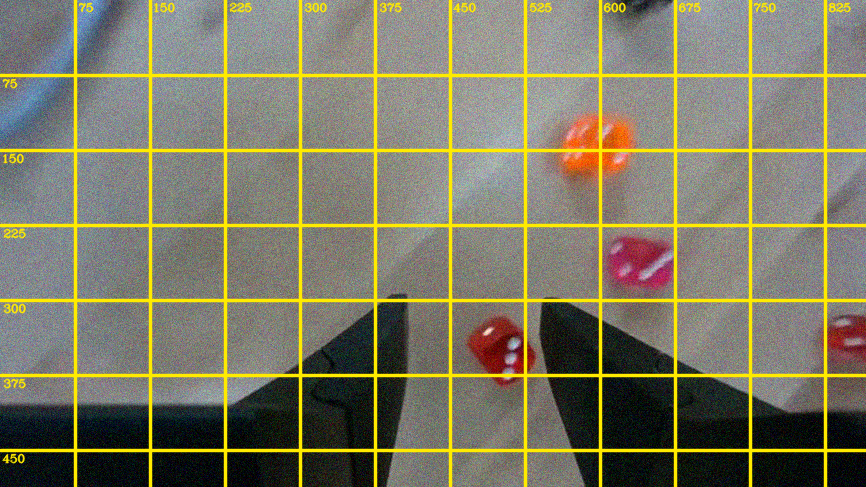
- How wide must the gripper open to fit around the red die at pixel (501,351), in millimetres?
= 15
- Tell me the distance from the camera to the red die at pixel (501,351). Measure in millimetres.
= 121
